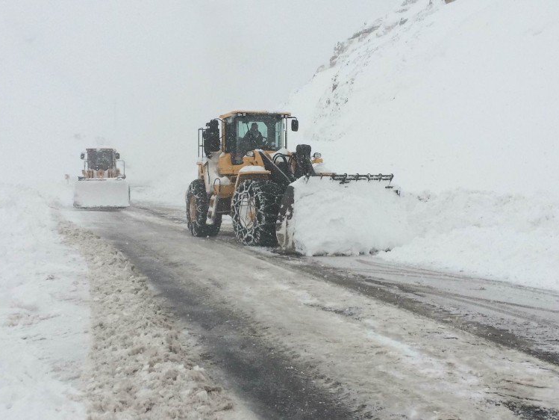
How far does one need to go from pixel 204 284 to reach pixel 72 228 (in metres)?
6.32

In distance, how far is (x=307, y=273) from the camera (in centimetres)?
647

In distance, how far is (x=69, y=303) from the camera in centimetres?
480

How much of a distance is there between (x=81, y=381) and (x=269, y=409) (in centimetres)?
123

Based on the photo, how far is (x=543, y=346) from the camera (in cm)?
389

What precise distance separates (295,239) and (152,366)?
499 centimetres

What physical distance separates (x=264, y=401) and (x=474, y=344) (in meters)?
1.84

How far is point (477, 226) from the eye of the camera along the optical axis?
902cm

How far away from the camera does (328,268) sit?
6.89m

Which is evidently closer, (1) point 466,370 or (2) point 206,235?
(1) point 466,370

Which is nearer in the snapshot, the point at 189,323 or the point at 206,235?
the point at 189,323

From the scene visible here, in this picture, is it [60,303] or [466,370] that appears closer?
[466,370]

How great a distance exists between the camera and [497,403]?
9.36ft

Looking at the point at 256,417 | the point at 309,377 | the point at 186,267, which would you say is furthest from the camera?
the point at 186,267

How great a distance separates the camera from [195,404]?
2794 mm

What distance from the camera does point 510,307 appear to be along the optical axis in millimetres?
5044

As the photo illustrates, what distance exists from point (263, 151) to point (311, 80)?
1393 inches

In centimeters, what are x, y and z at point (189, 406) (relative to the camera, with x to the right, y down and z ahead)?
(-51, 111, 277)

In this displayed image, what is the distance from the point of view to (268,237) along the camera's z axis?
874cm

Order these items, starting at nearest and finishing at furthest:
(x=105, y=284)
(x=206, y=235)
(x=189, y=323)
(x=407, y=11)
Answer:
(x=189, y=323)
(x=105, y=284)
(x=206, y=235)
(x=407, y=11)

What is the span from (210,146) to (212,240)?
6.29 ft

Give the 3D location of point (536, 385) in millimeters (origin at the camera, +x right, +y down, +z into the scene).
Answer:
(1571, 1076, 3096)

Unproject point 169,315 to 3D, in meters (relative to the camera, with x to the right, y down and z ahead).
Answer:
(-1.02, 0.98, 4.52)
